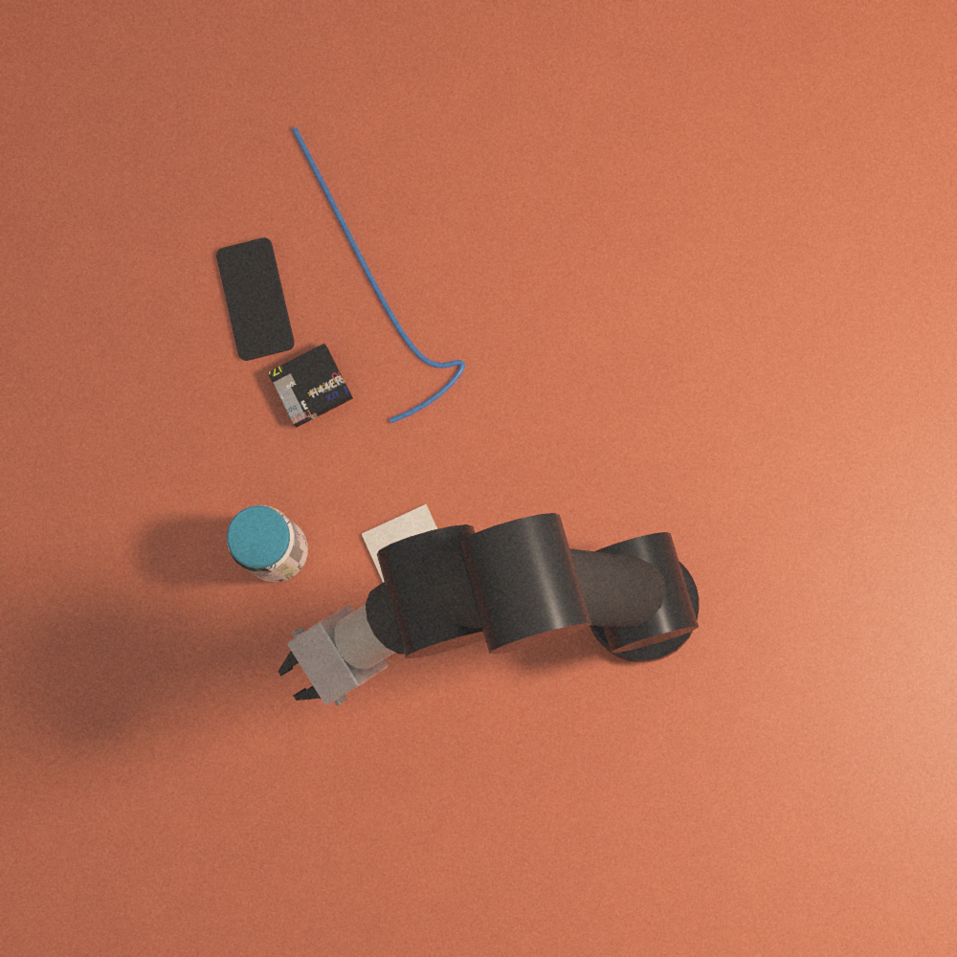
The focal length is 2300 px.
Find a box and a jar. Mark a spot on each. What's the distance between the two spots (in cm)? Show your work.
Box: at (310, 385), depth ≈ 272.5 cm
Jar: at (267, 543), depth ≈ 259.3 cm
Difference in the image plane ≈ 18.8 cm
Depth difference = 272.5 - 259.3 = 13.2 cm
Straight-line distance = sqrt(difference in the image plane^2 + depth difference^2) = sqrt(18.8^2 + 13.2^2) = 23.0 cm
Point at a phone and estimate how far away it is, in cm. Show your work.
Position in the image: (255, 299)
Edges: (242, 243), (267, 355)
Apparent size = sqrt((267 - 242)^2 + (355 - 243)^2) = 115 px
True size ≈ 14.2 cm
Distance = focal length * true size / apparent size = 2300 * 14.2 / 115 = 284.0 cm
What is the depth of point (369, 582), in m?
2.71
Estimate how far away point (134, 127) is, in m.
2.82
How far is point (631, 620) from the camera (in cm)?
242.1
